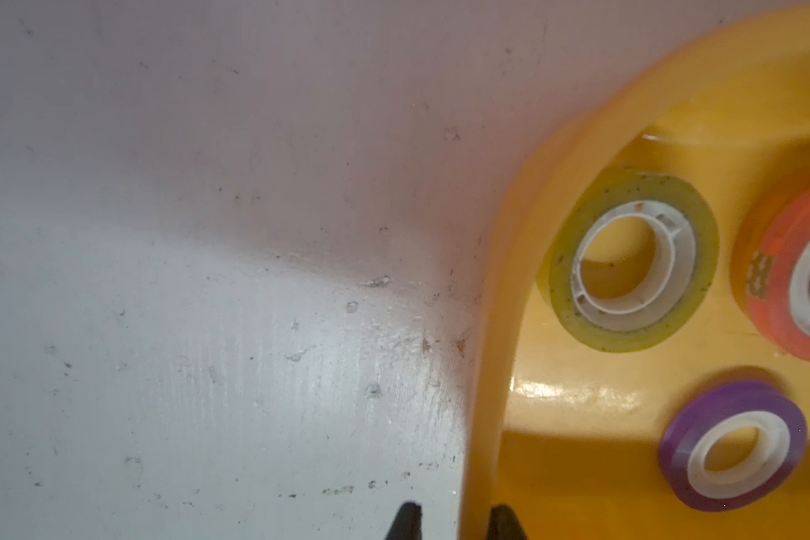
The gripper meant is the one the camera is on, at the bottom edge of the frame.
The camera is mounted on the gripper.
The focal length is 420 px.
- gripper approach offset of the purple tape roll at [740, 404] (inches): 2.2
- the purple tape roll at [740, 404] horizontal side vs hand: right
